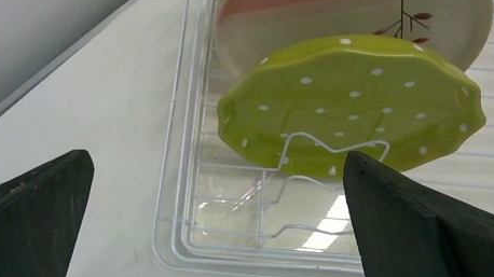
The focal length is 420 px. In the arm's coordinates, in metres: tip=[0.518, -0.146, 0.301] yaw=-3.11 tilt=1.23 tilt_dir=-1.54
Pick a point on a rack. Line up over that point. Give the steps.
Rack: pixel (234, 216)
Going straight down, the gripper lands at: (231, 226)
Error right in the picture ~ 0.003 m
Error up in the picture ~ 0.011 m
Picture right, in the arm's axes = (cos(yaw), sin(yaw)) = (cos(-3.11), sin(-3.11)) = (-1.000, -0.032)
Picture up, in the arm's axes = (-sin(yaw), cos(yaw)) = (0.032, -1.000)
Move = error right * picture right + error up * picture up = 0.003 * (-1.000, -0.032) + 0.011 * (0.032, -1.000) = (-0.003, -0.011) m
Target = tip + move = (0.518, -0.146) + (-0.003, -0.011) = (0.515, -0.157) m
Length of the move = sqrt((-0.003)**2 + (-0.011)**2) = 0.011 m
Lined up to begin with (within 0.02 m)? 0.011 < 0.02, so yes
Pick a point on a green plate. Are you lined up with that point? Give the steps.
Green plate: pixel (381, 96)
Going straight down, the gripper lands at: (231, 226)
Error right in the picture ~ 0.105 m
Error up in the picture ~ 0.073 m
Picture right, in the arm's axes = (cos(yaw), sin(yaw)) = (cos(-3.11), sin(-3.11)) = (-1.000, -0.032)
Picture up, in the arm's axes = (-sin(yaw), cos(yaw)) = (0.032, -1.000)
Move = error right * picture right + error up * picture up = 0.105 * (-1.000, -0.032) + 0.073 * (0.032, -1.000) = (-0.103, -0.076) m
Target = tip + move = (0.518, -0.146) + (-0.103, -0.076) = (0.415, -0.222) m
Length of the move = sqrt((-0.103)**2 + (-0.076)**2) = 0.128 m
Lined up (within 0.02 m)? 0.128 >= 0.02, so no
